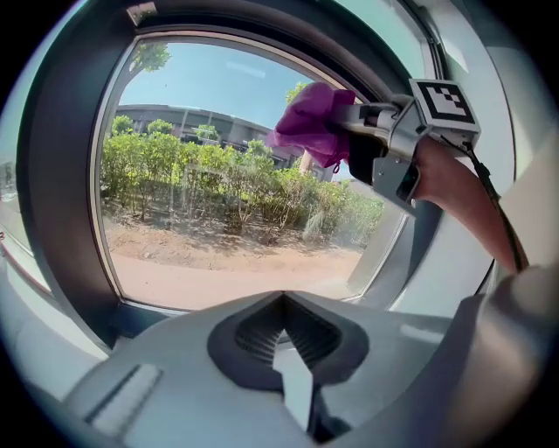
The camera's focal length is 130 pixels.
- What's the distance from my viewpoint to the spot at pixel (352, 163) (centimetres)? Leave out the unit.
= 17.1
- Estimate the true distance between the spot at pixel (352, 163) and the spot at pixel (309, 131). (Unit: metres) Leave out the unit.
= 0.077
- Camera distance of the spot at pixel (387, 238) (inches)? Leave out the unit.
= 18.5
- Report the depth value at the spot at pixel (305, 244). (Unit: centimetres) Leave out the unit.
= 137.3
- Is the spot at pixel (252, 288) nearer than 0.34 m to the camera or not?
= No.
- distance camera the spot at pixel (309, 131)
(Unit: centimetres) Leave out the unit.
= 15.2
